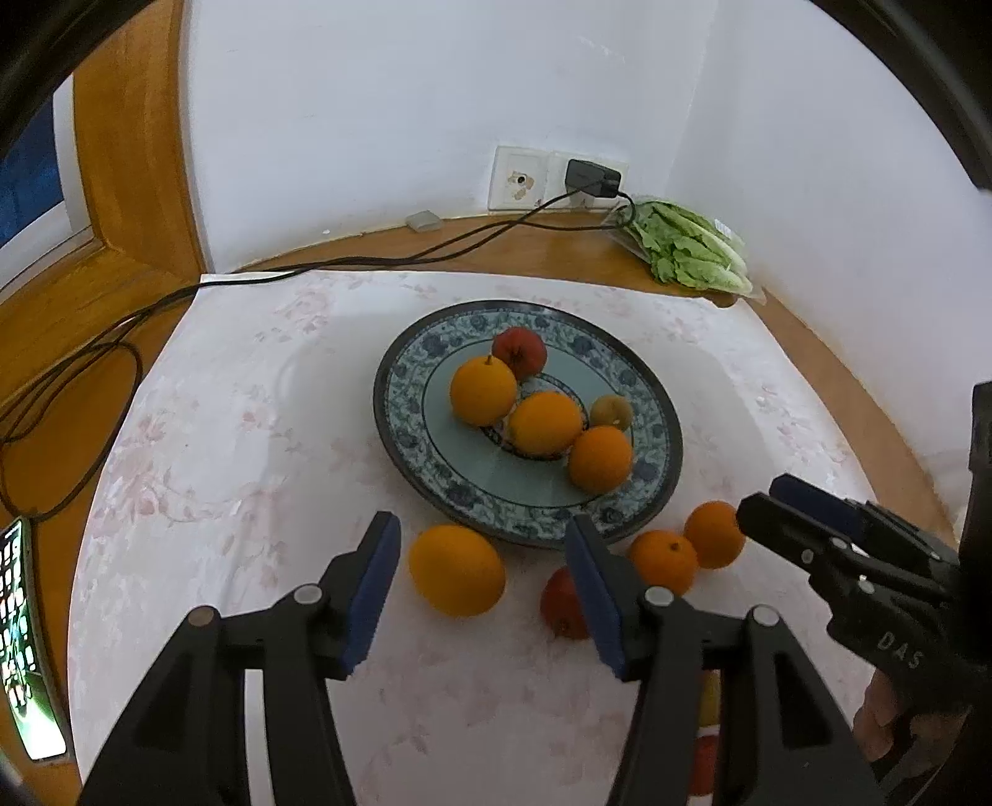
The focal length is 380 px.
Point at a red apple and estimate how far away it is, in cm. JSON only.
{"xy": [518, 348], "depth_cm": 20.5}
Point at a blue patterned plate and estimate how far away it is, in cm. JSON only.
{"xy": [518, 499], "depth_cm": 17.5}
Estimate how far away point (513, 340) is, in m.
0.206
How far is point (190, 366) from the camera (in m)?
0.200
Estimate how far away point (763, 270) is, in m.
0.476
